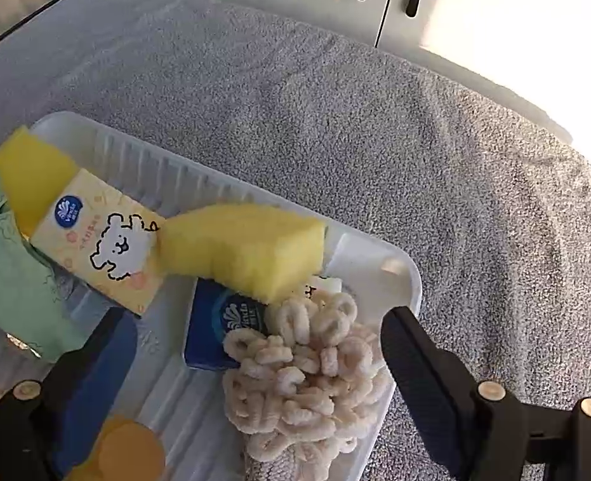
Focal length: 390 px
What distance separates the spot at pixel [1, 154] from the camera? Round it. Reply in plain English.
About 18 cm from the camera.

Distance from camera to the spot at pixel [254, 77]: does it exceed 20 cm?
Yes.

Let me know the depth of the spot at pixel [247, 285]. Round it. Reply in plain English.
Close to 17 cm.

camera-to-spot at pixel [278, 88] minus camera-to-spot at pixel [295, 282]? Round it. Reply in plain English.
Just about 14 cm.

